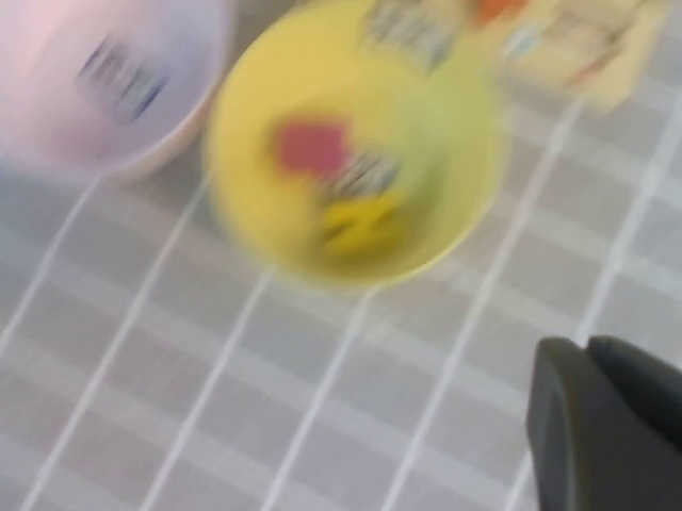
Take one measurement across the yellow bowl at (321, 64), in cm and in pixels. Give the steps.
Real size ≈ 12.4 cm
Edges: (219, 97), (493, 195)
Apparent size = √((493 − 219)² + (195 − 97)²) = 291 px
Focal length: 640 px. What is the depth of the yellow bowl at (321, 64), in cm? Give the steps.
Depth = focal length × real size / apparent size = 640 × 12.4 / 291 = 27.3 cm
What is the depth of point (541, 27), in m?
0.325
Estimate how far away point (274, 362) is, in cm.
30.0
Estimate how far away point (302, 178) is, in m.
0.311
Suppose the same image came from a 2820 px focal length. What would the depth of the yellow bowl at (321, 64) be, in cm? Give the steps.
Depth = focal length × real size / apparent size = 2820 × 12.4 / 291 = 120.2 cm
